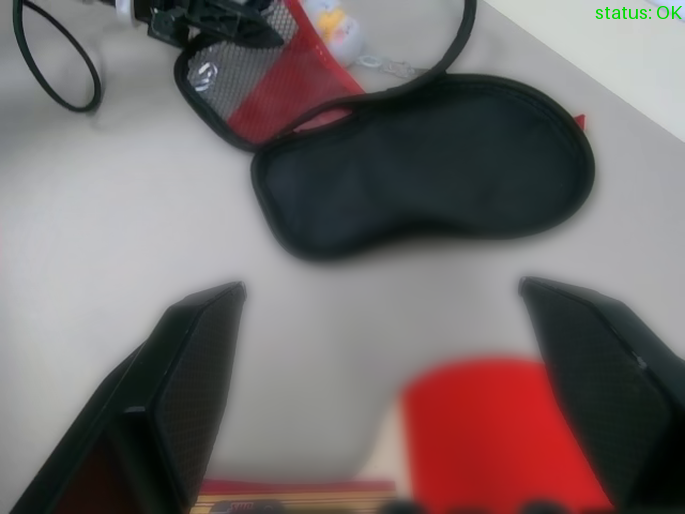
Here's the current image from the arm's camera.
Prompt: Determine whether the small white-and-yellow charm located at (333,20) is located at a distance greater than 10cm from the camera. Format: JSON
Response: {"value": true}

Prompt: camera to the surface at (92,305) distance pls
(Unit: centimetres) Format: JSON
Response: {"value_cm": 26.0}

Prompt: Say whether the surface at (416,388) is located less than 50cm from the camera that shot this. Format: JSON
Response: {"value": true}

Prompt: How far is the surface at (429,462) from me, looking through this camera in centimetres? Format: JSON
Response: {"value_cm": 20.9}

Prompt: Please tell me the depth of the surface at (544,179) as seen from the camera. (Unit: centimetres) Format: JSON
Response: {"value_cm": 31.5}

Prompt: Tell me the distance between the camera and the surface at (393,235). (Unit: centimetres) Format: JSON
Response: {"value_cm": 28.5}

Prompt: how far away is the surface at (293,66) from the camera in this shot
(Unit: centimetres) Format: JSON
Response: {"value_cm": 35.6}

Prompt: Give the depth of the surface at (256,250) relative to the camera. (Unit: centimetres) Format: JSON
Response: {"value_cm": 28.7}

